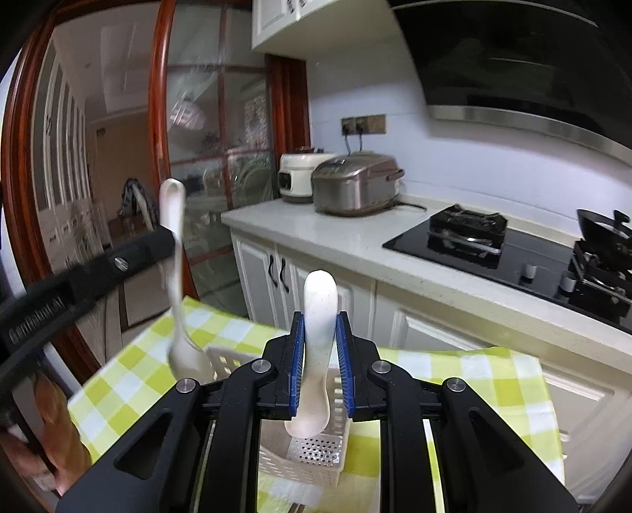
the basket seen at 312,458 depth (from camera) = 22.4 cm
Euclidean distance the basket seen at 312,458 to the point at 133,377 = 34.8 cm
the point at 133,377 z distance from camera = 31.6 cm
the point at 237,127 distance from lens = 111.0 cm
